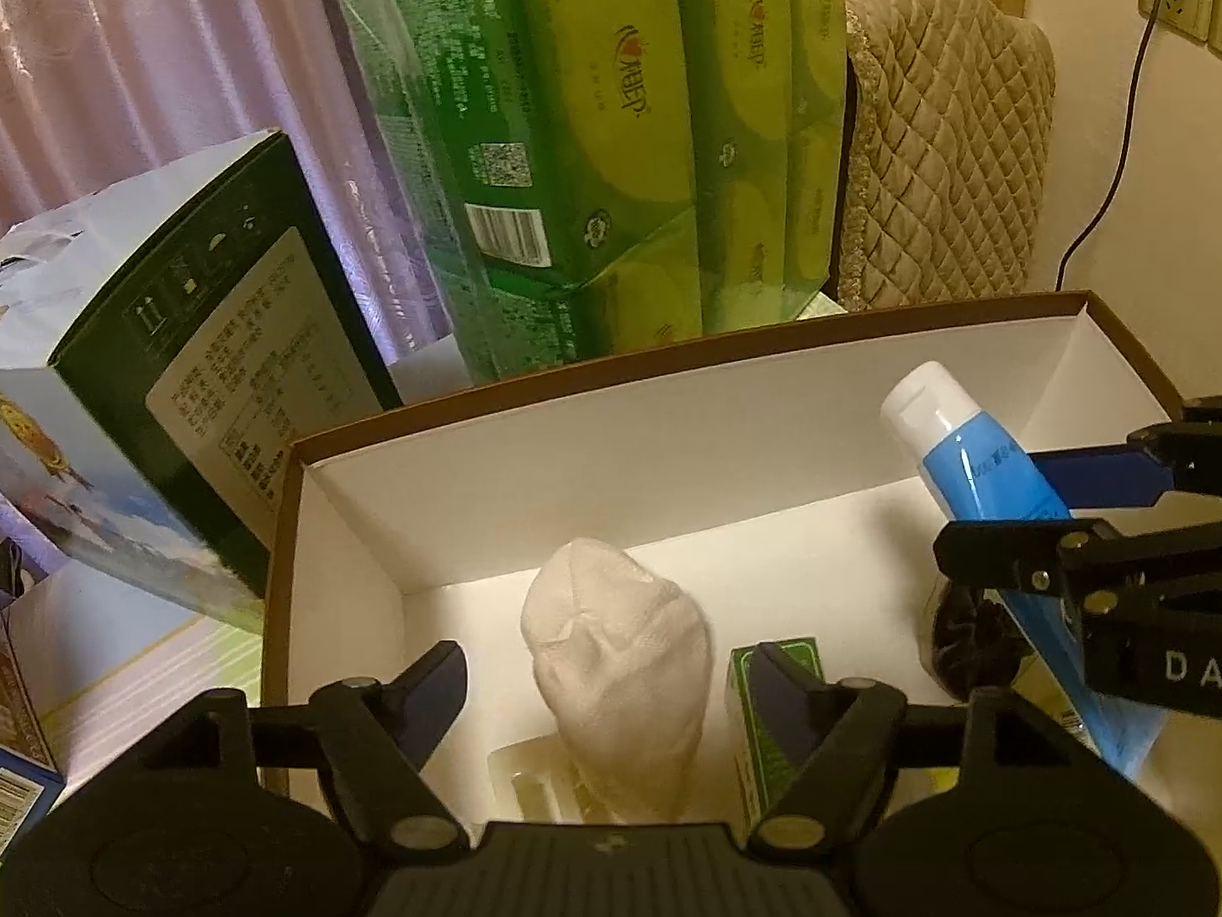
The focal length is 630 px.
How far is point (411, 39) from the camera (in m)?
0.149
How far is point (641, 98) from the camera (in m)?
0.179
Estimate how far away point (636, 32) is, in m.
0.161
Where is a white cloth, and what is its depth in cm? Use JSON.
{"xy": [618, 642], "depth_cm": 21.0}
